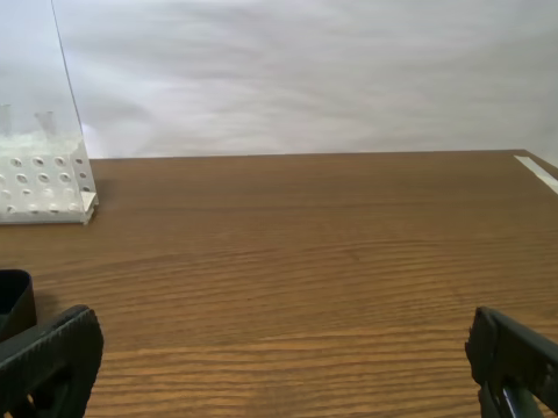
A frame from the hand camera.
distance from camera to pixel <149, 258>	39.9 cm
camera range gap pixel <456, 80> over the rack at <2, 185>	21.0 cm
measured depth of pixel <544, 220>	49.4 cm
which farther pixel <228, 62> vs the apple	apple not visible
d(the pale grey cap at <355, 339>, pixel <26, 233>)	not visible
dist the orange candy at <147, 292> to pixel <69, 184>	not in this picture
